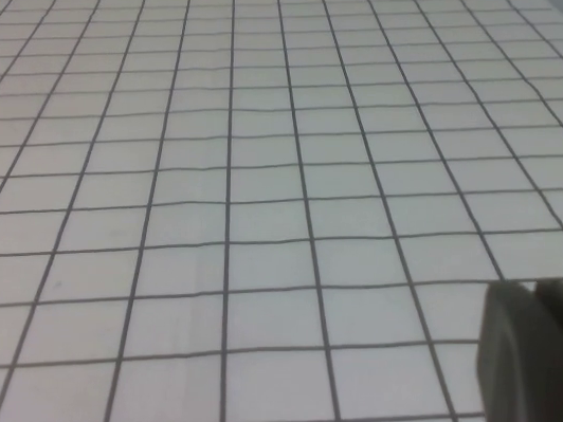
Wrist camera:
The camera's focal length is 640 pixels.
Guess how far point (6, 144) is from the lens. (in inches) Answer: 19.0 in
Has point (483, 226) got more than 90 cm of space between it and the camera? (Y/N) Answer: N
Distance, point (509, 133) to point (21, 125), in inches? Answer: 14.8 in
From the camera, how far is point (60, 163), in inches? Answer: 18.2 in
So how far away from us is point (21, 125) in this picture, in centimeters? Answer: 50.6 cm
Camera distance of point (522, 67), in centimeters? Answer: 57.6 cm
